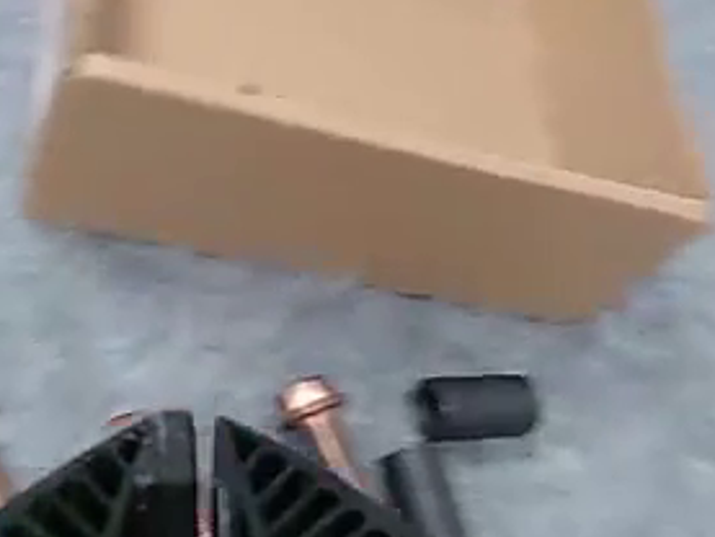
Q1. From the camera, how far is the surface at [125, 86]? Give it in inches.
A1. 10.3 in or so.

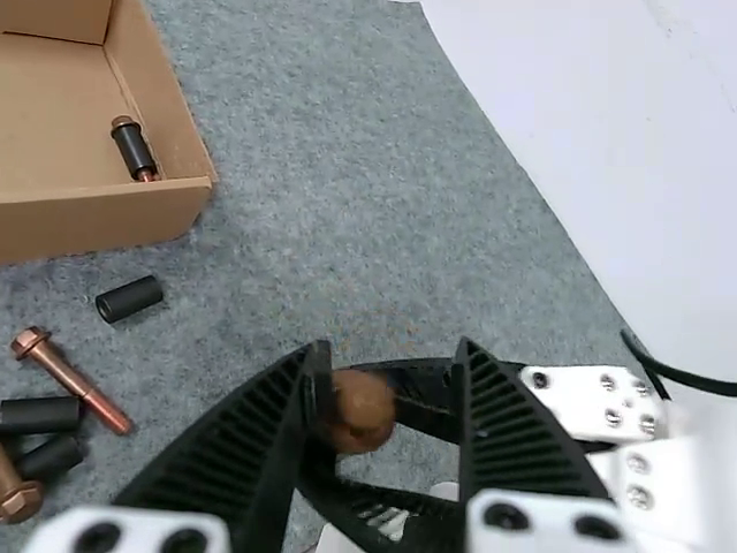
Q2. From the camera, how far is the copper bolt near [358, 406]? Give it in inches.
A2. 5.3 in or so.

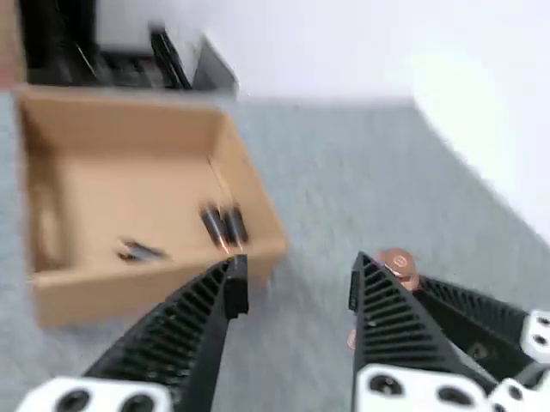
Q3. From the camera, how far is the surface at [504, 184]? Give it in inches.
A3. 25.0 in or so.

